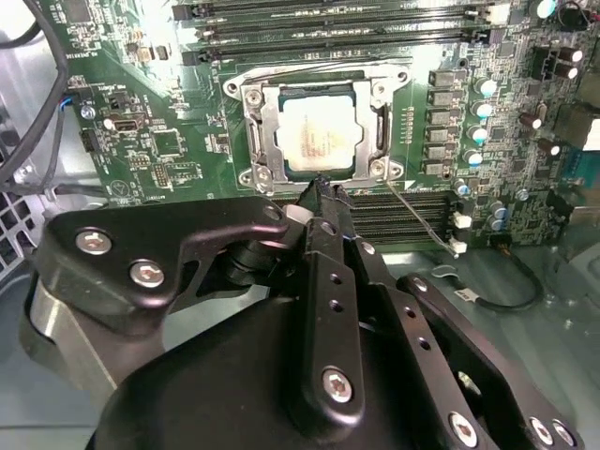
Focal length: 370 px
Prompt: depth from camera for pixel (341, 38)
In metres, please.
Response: 0.19 metres

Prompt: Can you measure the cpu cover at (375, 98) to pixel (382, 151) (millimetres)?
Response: 32 millimetres

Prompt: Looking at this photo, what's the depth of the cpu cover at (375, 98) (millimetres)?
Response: 205 millimetres

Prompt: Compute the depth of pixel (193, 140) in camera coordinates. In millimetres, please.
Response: 225 millimetres

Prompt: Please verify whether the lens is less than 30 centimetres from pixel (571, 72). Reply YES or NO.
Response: YES

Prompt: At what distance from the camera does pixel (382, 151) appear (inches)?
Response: 9 inches

